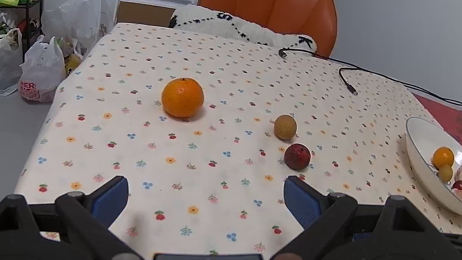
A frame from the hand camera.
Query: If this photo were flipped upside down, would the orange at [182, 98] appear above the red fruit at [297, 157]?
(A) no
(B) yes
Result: (A)
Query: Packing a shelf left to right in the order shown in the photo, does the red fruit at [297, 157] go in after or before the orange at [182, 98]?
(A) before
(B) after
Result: (B)
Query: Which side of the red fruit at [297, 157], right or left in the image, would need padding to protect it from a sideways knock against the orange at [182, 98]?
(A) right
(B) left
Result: (B)
